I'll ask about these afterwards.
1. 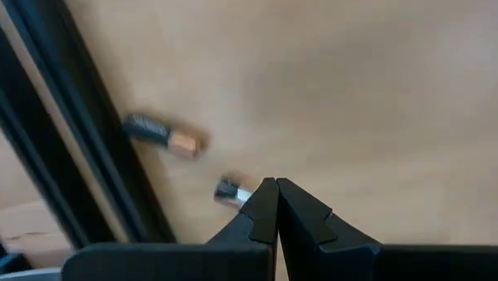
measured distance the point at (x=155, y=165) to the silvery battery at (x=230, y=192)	5 cm
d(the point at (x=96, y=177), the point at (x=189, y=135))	7 cm
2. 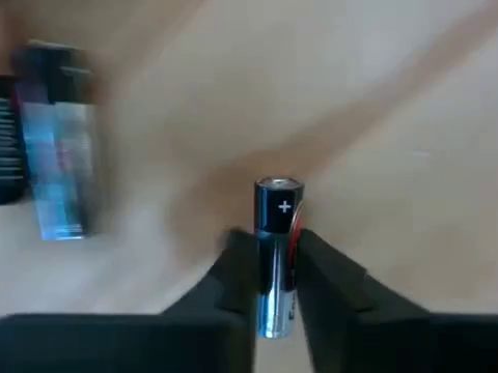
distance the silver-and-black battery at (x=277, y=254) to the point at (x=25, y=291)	6 cm
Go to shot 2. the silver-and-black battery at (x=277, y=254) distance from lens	8 cm
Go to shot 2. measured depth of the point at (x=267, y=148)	8 cm
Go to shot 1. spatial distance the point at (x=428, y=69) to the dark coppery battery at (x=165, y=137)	15 cm
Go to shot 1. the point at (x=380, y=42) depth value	12 cm
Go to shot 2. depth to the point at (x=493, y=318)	4 cm
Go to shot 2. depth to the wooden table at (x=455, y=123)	8 cm
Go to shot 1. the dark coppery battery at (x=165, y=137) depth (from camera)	17 cm
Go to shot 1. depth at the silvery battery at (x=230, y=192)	17 cm
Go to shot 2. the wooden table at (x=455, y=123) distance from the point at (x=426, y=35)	2 cm
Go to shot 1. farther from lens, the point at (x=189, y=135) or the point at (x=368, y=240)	the point at (x=189, y=135)
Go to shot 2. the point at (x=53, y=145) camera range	7 cm
